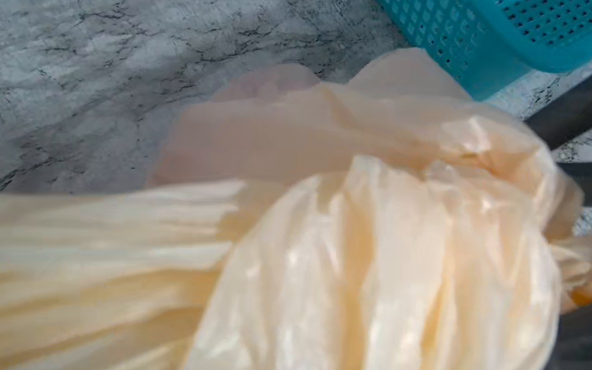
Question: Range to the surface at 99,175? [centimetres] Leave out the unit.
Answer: 28.3

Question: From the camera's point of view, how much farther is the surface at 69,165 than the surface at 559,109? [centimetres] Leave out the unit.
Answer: 17.1

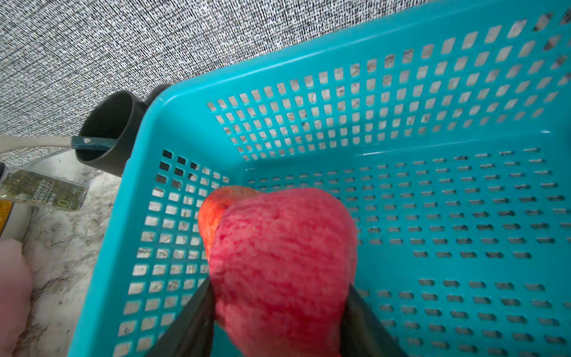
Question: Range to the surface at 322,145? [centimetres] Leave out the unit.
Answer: 20.0

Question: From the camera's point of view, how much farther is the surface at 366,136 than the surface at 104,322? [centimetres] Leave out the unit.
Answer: 7.0

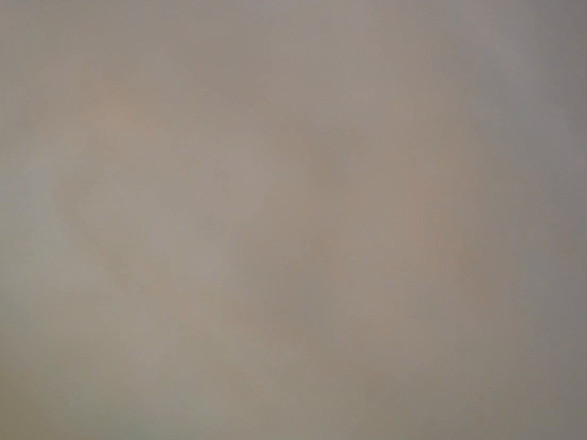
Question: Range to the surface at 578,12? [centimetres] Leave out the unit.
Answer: 11.7

